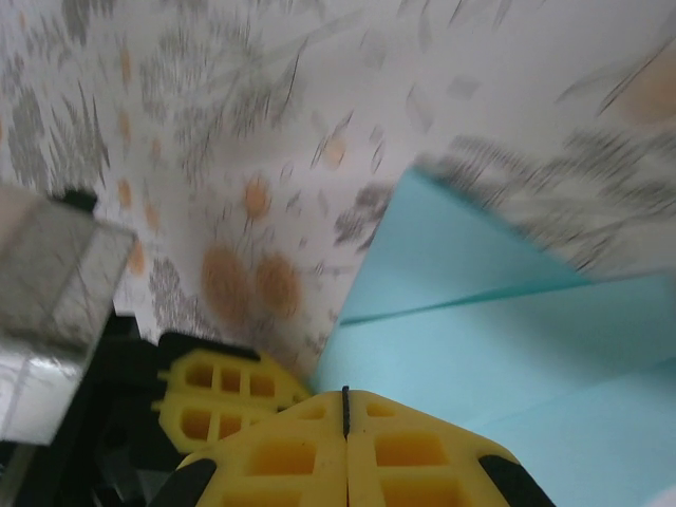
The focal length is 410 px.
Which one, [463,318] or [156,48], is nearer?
[463,318]

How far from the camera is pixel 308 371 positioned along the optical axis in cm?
17.0

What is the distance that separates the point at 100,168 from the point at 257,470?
28.5 cm

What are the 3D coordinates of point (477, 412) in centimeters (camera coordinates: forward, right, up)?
(12.1, 4.0, -4.7)

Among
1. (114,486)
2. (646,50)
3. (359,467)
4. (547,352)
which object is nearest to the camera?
(359,467)

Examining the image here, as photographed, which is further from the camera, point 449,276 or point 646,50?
point 449,276

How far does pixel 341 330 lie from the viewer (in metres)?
0.15

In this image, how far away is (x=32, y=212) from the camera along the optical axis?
90mm

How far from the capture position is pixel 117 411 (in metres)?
0.13

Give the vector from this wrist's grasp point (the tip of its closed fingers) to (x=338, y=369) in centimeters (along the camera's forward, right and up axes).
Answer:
(6.5, -0.2, -0.9)

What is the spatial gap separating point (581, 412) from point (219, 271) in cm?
16.1

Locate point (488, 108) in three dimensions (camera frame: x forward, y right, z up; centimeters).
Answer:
(10.4, 3.7, 3.7)

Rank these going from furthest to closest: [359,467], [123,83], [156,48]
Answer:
[123,83], [156,48], [359,467]

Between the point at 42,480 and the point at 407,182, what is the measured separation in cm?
12.9

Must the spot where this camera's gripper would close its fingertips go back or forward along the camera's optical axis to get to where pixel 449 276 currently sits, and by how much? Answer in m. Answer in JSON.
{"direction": "forward", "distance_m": 0.026}

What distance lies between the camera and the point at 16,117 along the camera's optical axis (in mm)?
417

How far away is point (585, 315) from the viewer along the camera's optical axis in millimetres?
97

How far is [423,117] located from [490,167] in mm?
25

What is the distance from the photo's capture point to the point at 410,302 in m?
0.13

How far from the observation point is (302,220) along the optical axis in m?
0.16

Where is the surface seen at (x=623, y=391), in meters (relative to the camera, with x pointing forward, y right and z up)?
(0.094, 0.065, -0.032)

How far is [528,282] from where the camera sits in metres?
0.10

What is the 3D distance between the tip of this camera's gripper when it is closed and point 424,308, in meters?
0.05

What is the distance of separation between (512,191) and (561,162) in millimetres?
13

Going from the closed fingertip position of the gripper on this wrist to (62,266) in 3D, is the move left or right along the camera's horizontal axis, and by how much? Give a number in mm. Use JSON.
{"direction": "left", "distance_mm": 60}

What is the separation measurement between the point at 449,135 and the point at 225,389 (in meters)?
0.12
